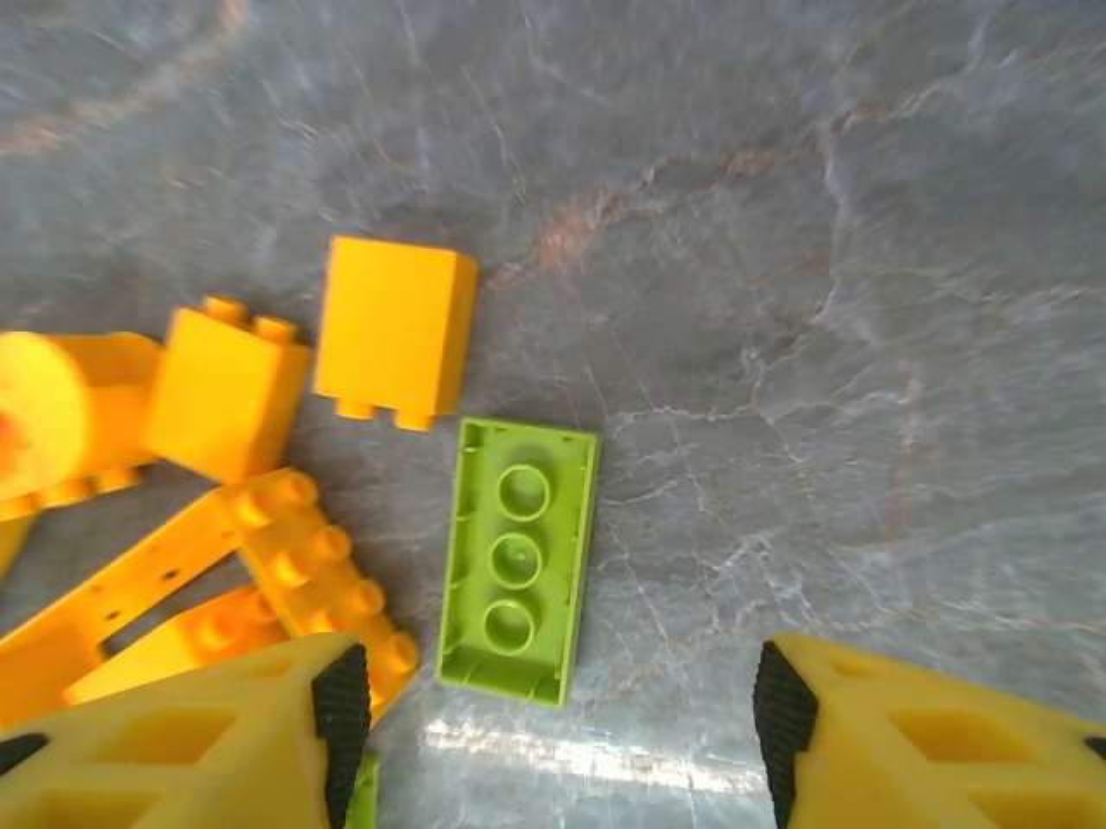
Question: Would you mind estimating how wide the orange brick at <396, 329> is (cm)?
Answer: It's about 3.5cm across.

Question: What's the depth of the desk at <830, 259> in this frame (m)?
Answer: Its depth is about 0.149m.

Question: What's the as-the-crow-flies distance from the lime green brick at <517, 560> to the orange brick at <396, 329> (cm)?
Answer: 6.2cm or so.

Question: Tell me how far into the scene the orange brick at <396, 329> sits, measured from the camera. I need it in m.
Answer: It's about 0.157m away.

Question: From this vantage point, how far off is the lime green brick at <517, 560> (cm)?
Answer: It's roughly 16.2cm from the lens.

